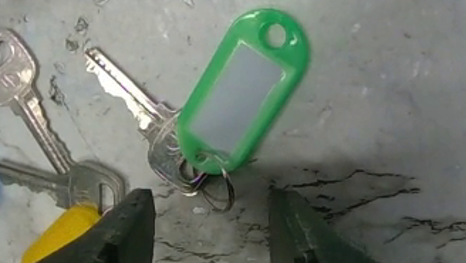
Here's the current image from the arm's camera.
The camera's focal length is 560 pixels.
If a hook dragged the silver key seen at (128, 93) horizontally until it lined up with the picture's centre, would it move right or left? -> right
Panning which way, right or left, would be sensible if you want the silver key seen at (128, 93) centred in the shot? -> left
